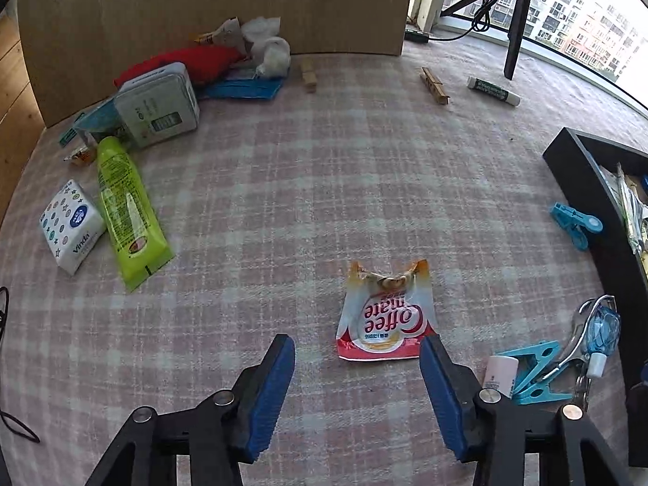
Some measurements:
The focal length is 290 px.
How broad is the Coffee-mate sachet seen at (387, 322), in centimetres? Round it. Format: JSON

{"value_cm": 6}

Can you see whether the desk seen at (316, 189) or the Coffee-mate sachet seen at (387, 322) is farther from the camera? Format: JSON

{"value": "desk"}

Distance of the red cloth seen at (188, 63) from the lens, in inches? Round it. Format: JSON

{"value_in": 7}

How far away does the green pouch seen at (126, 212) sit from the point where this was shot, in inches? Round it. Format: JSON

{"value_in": 7}

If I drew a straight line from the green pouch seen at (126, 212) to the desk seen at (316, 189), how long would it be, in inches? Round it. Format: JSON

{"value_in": 6}

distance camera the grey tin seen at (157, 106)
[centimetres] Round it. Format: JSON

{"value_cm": 17}

